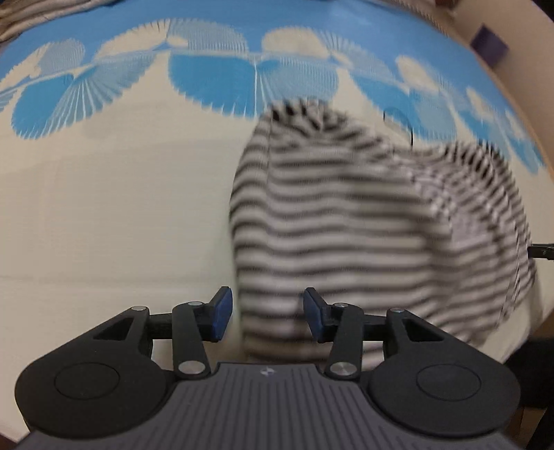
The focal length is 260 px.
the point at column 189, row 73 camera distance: 25.6 cm
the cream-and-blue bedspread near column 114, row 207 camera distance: 18.5 cm
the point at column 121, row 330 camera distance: 7.8 cm
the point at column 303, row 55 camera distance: 31.8 cm
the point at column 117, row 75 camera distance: 23.5 cm
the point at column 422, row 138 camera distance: 30.8 cm
